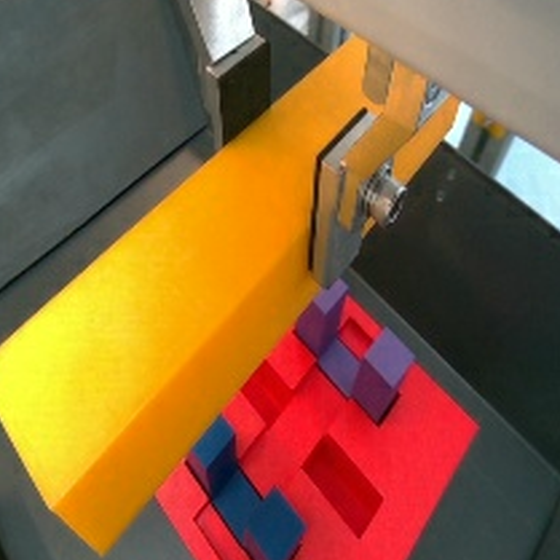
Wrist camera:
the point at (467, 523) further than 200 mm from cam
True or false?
True
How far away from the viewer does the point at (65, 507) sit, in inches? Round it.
The depth of the point at (65, 507) is 3 in.
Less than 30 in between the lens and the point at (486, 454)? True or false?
True
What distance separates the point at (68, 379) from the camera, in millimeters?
From the viewpoint of this photo, the point at (68, 379) is 92 mm away.
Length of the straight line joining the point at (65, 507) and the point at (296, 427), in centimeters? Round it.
distance from the point at (65, 507) to the point at (296, 427) is roughly 30 cm
